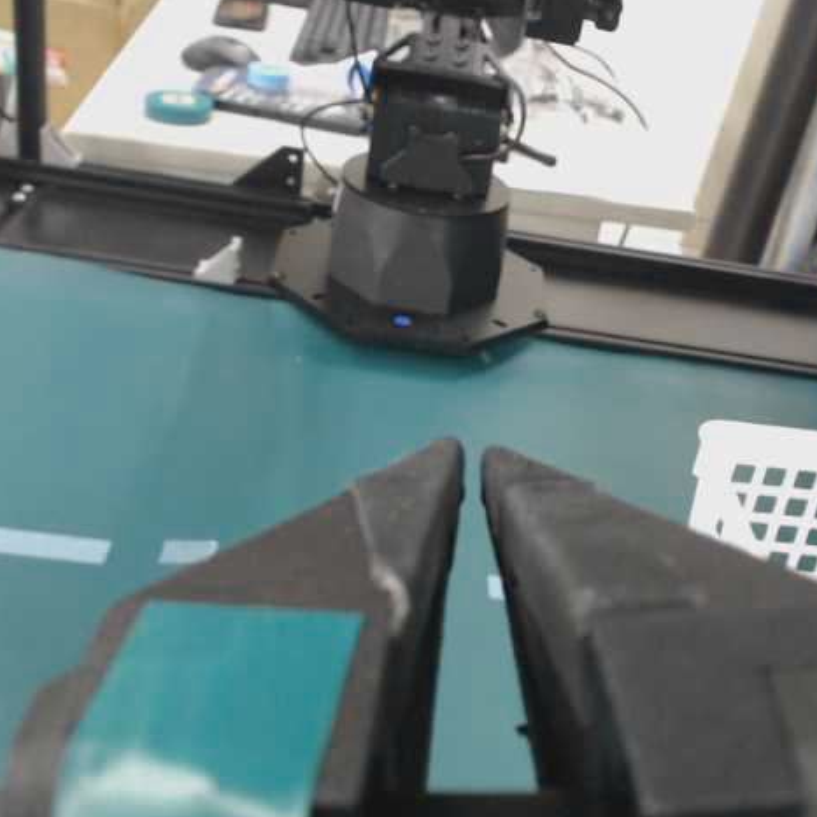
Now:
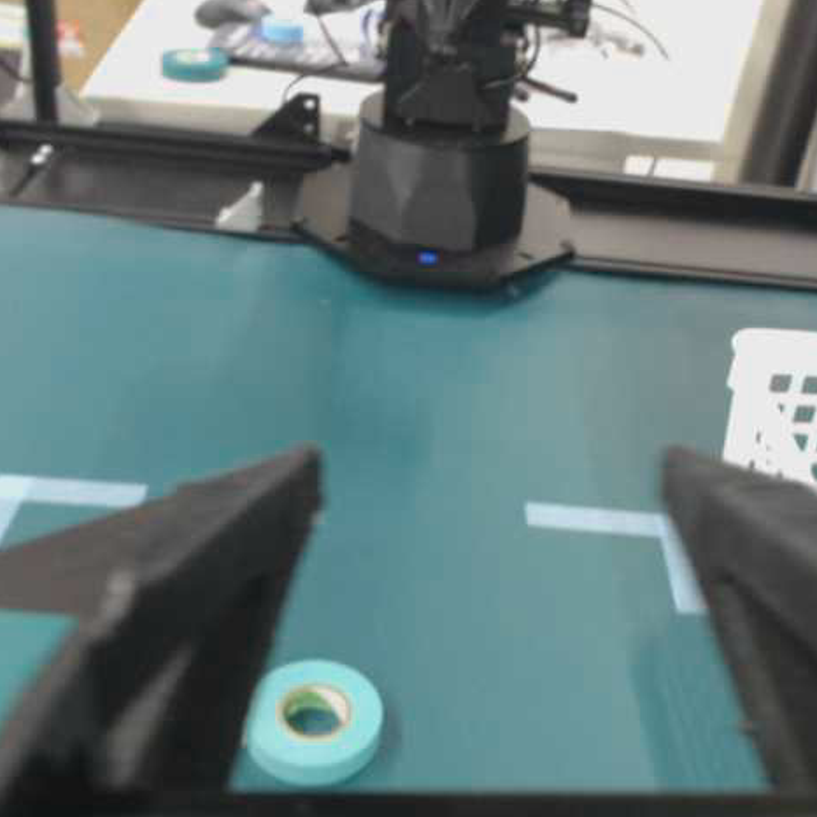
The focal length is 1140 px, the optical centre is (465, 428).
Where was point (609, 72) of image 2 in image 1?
[588, 137]
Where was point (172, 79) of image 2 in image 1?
[158, 121]
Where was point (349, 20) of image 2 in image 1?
[335, 70]
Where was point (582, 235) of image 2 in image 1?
[555, 304]
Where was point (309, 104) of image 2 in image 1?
[292, 158]
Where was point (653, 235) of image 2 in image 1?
[624, 307]
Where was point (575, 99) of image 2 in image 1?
[554, 162]
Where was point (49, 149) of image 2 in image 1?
[30, 188]
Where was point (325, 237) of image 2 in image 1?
[301, 294]
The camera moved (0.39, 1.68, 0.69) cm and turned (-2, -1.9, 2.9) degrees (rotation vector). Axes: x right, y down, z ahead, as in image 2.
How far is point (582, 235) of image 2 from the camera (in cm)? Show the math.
Same point in image 1: (555, 304)
Lens distortion: small
Corrected for the turn = (555, 304) rotated by (2, 1.9, -2.9) degrees = (586, 258)
Disparity in y = 258 - 235 = 23 px
Pixels from centre = 258 - 428 = -170 px
Depth = (focal length * move down - pixels from centre * move ahead) / disparity = (1140 * 1.68 - (-170) * 0.69) / 23 = (1915.2 - (-117.3)) / 23 = 2032.5 / 23 = 88.4 cm
